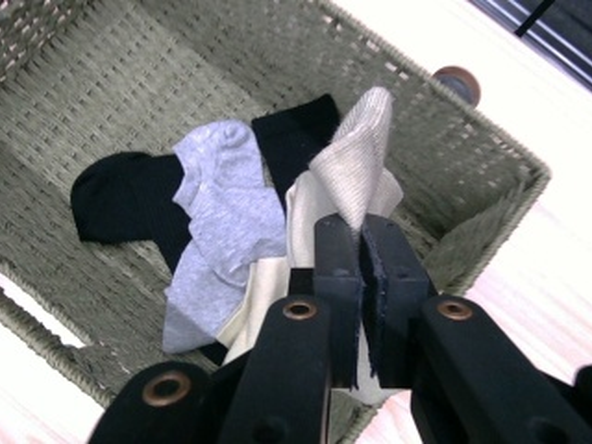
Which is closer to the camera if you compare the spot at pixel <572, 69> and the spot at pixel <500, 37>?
spot at pixel <500, 37>
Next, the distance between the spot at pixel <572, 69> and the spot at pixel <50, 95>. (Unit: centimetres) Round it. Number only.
123
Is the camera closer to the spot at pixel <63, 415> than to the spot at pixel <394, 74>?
No
